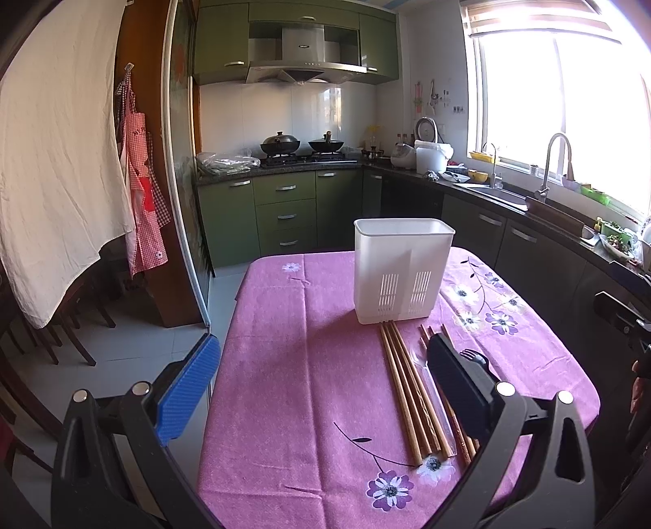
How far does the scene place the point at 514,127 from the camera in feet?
3.606

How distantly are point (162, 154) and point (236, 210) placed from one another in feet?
2.688

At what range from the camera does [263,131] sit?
1.928 meters

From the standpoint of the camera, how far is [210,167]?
1.539 m

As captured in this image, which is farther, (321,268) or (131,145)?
(131,145)

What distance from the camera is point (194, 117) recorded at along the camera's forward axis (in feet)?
5.170

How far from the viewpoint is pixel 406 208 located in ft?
4.828

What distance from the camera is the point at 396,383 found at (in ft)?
0.941

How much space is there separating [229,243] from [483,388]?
191.2 cm

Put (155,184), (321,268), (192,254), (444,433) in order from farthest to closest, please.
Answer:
(192,254)
(155,184)
(321,268)
(444,433)

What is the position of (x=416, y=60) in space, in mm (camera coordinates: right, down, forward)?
(818, -1799, 1514)

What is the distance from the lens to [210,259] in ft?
5.944

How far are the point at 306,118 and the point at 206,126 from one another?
90.8 cm

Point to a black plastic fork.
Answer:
(474, 358)

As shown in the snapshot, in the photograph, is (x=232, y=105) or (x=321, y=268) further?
(x=232, y=105)

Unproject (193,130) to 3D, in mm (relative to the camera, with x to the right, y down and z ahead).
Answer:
(-1025, -1085, 1576)

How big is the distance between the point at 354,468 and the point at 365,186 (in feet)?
6.286

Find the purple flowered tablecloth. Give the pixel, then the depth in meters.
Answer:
(305, 366), 0.322 meters

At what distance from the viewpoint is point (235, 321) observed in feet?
1.313

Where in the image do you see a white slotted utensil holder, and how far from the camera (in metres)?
(402, 270), 0.341 metres
